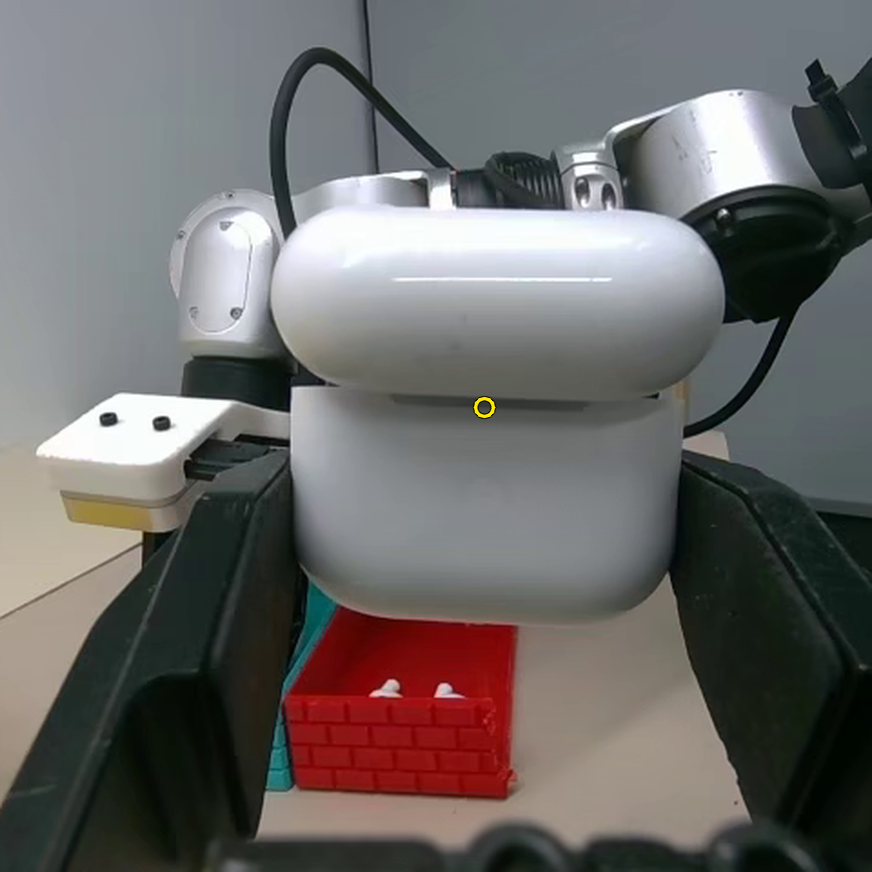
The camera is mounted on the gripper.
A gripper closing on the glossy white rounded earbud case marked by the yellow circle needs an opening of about 0.048 metres.
